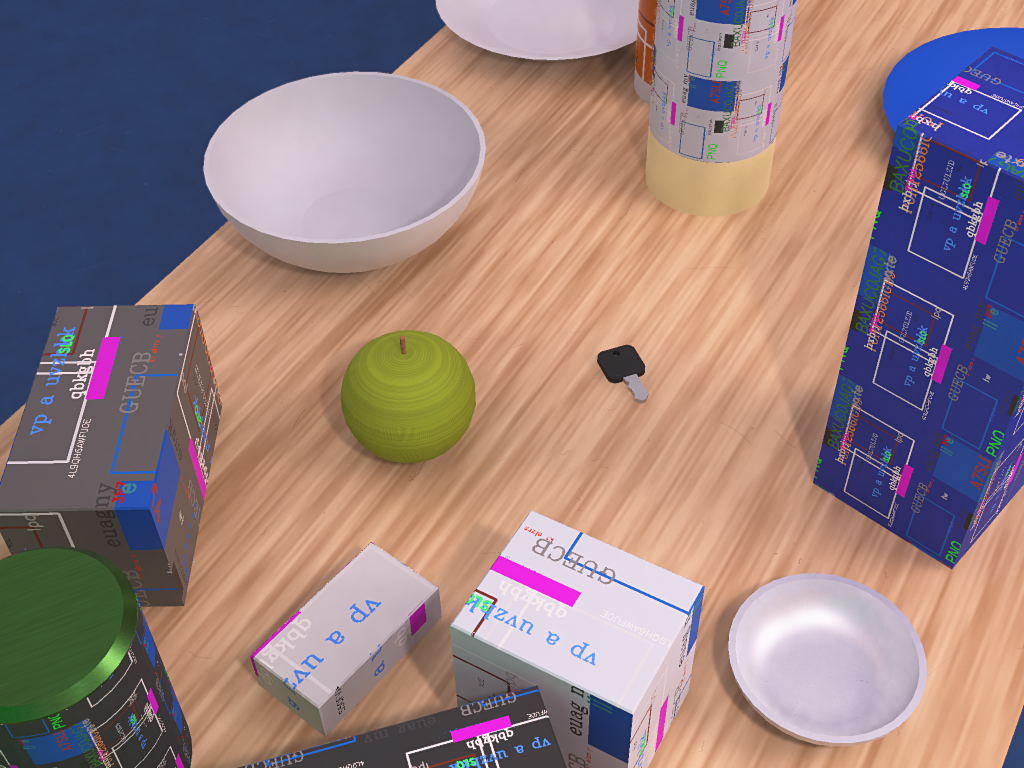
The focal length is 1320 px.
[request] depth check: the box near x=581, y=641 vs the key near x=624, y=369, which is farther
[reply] key
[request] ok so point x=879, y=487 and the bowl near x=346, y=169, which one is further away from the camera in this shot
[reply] bowl near x=346, y=169
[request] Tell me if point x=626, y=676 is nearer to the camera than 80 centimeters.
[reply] Yes
